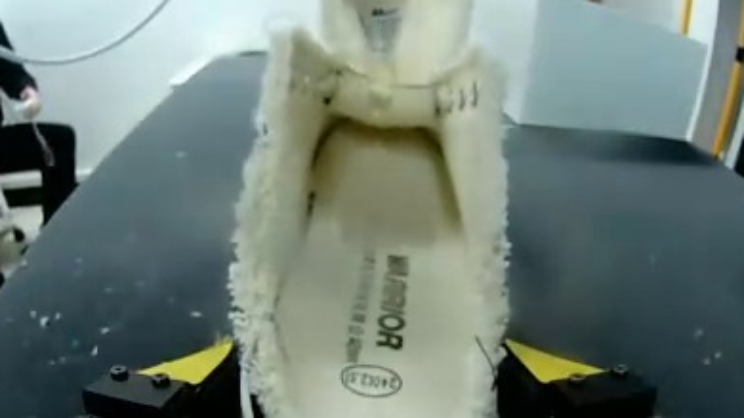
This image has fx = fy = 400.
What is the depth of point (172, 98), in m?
0.43
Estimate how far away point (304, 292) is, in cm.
13.2
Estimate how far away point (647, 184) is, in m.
0.29
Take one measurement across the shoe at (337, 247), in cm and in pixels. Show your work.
Actual size ~ 7.4 cm
Edge pixels: (235, 247), (506, 247)
Apparent size = 506 - 235 = 271 px
